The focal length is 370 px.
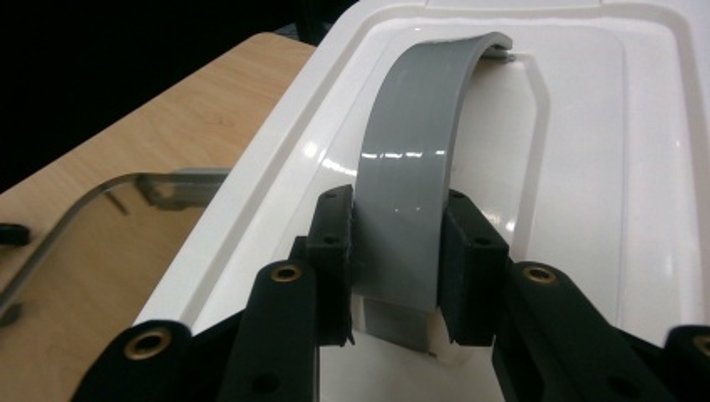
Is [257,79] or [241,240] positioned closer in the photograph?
[241,240]

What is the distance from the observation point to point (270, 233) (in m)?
0.134

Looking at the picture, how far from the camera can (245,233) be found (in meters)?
0.137

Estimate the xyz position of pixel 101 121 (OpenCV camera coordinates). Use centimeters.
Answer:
(-55.8, -17.4, 79.6)

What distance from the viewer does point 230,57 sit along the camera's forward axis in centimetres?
57.8

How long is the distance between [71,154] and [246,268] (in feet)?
1.592

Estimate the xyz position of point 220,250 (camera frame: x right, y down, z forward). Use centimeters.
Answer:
(-4.7, 1.7, 12.7)

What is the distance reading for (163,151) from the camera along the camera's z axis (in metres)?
0.451

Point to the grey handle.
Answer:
(411,191)

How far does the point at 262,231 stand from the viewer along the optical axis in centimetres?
13.6

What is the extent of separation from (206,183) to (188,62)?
2.938 feet

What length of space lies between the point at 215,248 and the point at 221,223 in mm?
13

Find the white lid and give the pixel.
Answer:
(588,168)

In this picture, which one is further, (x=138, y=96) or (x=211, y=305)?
(x=138, y=96)

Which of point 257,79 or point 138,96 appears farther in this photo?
point 138,96

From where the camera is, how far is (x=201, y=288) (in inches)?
4.67

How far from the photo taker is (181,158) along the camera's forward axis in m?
0.438

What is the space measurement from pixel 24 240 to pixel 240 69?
1.126 ft

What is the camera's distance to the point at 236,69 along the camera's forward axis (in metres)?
0.553
